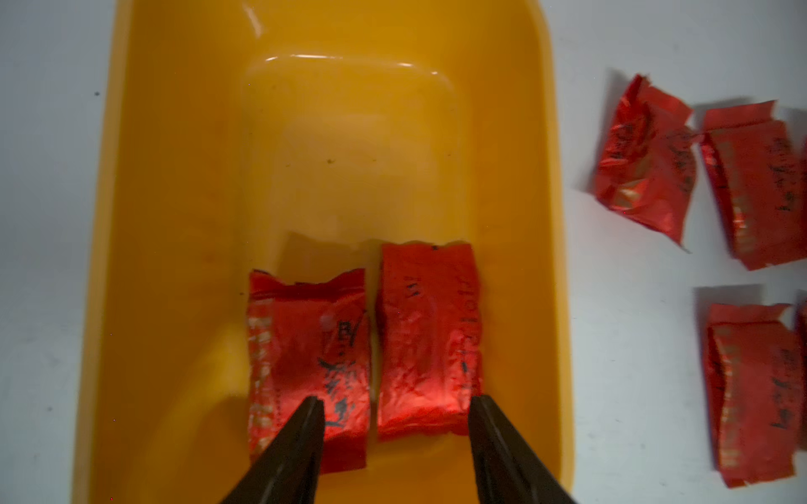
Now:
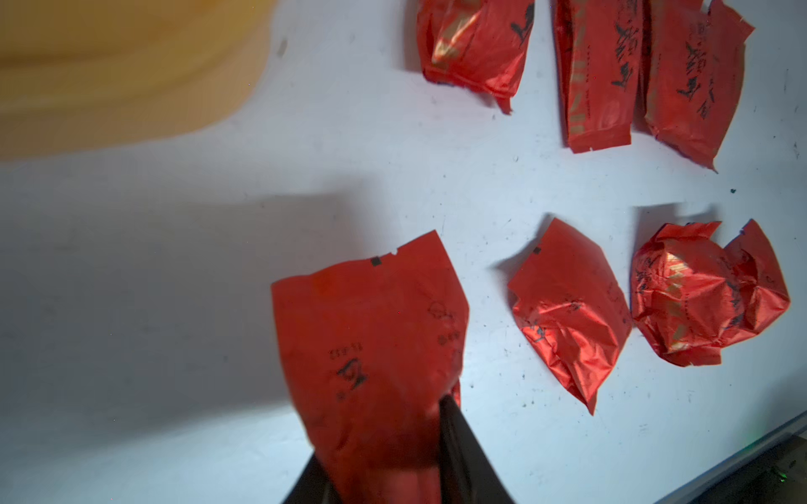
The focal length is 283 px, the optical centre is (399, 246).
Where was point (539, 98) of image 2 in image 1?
[689, 427]
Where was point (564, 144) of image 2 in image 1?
[716, 469]
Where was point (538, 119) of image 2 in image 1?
[688, 446]
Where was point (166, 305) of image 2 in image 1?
out of view
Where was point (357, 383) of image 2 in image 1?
moved
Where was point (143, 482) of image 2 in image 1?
out of view
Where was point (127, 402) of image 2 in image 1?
out of view
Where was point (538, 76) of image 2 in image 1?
[688, 407]
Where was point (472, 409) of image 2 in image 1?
out of view
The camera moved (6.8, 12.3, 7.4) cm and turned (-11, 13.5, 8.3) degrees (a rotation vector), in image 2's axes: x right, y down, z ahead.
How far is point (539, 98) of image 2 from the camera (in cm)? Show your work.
In image 1: (689, 427)
Lens distortion: small, but non-square pixels can throw off triangulation
Depth ≈ 16.0 cm
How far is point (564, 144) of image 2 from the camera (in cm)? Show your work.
In image 1: (716, 469)
Lens distortion: small, but non-square pixels can throw off triangulation
Depth ≈ 16.9 cm
